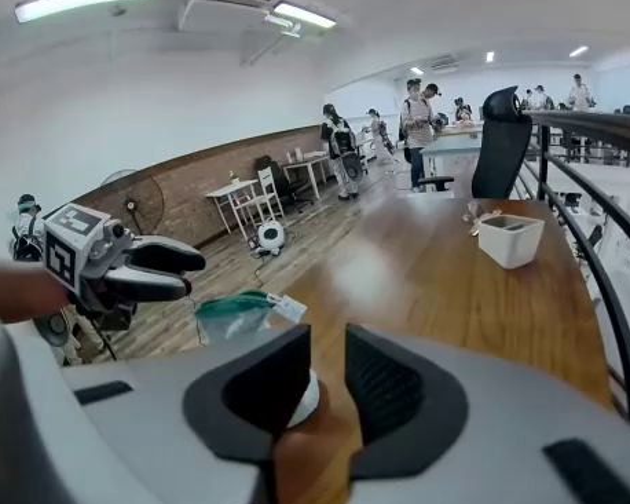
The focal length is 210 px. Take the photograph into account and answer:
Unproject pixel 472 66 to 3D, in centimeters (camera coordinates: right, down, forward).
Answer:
(406.3, -461.6, 314.6)

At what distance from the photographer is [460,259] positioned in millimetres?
396

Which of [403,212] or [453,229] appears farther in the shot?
[403,212]

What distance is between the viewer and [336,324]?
0.36m

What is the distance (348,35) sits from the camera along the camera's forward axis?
2.73 meters

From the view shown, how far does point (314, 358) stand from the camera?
31.7cm

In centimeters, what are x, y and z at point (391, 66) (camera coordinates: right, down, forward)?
(140.9, -340.5, 276.7)

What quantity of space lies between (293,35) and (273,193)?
247.5cm

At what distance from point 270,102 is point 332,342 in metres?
4.22

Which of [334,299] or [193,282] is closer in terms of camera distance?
[334,299]

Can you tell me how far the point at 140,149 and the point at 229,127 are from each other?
1.42m

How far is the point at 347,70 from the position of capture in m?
3.29

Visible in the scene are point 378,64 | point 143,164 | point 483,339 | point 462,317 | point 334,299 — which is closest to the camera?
point 483,339

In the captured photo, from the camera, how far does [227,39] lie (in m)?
2.23

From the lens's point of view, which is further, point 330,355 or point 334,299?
point 334,299

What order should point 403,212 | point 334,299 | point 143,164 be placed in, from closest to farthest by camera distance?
1. point 334,299
2. point 403,212
3. point 143,164

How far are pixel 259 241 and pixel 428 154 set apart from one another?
2.09 metres

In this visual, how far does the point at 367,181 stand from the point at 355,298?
13.435 feet

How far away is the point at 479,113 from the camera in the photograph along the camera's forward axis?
3.82 metres

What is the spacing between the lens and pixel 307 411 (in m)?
0.23

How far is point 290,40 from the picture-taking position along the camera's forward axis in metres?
2.81

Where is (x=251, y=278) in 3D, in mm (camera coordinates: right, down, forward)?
(-638, 275, 2047)
